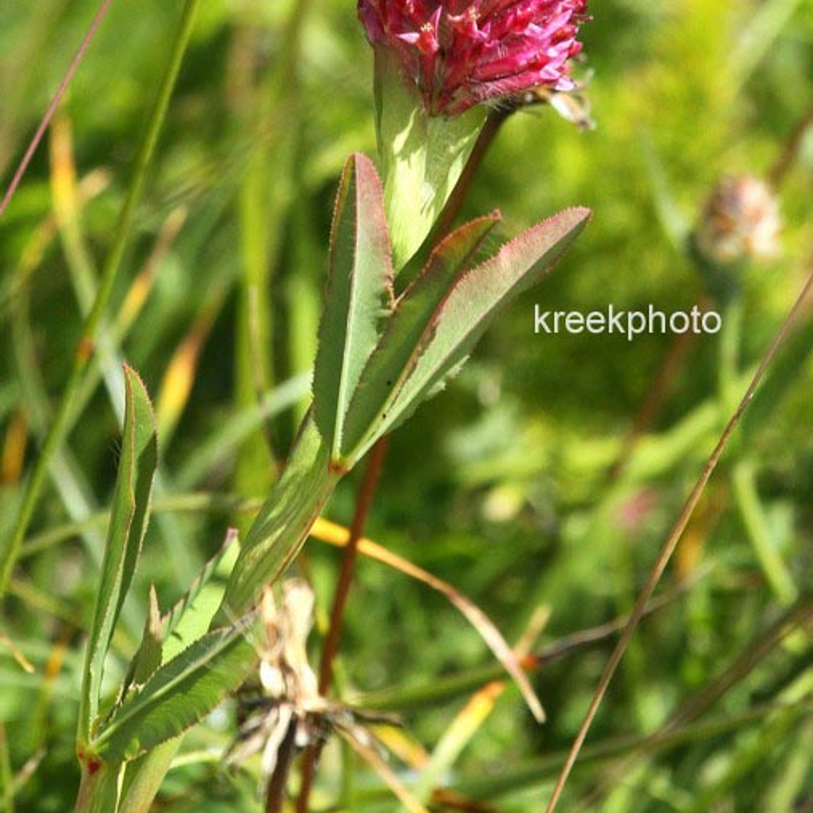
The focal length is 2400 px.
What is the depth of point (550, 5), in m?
0.242
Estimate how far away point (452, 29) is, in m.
0.239
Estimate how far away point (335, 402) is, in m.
0.237
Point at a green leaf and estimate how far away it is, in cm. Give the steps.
Location: (121, 540)
Edge pixels: (85, 739), (130, 367)
Size in pixels = √((130 − 85)² + (739 − 367)²) = 375 px
Actual size ≈ 3.8 cm
Distance = focal length × actual size / size in pixels = 2400 × 3.8 / 375 = 24.3 cm
